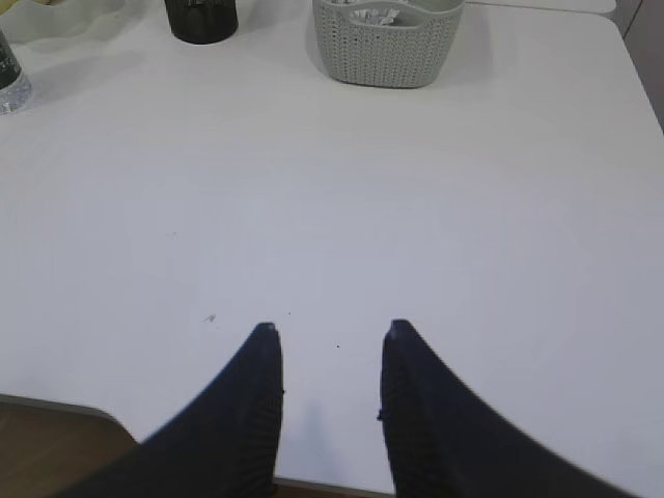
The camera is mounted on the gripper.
What about the basket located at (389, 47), within 20 cm of the jaw tips?
=> No
